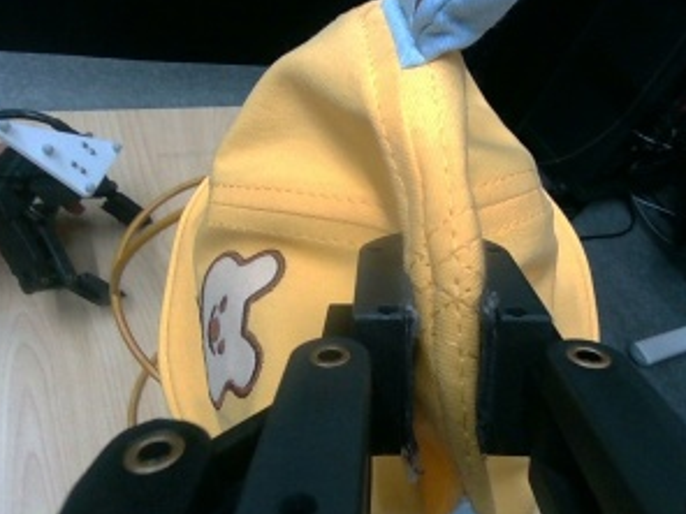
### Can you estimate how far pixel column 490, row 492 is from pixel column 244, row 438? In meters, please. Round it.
0.05

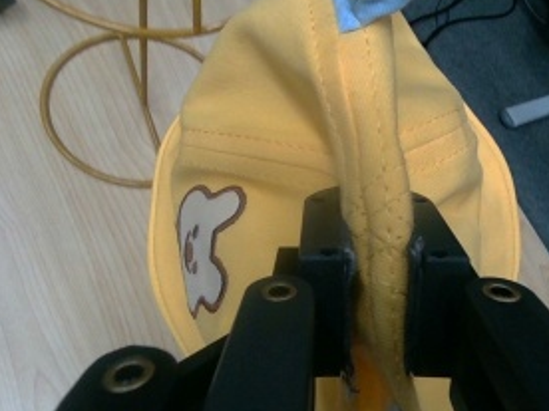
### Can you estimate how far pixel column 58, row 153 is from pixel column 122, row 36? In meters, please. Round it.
0.13

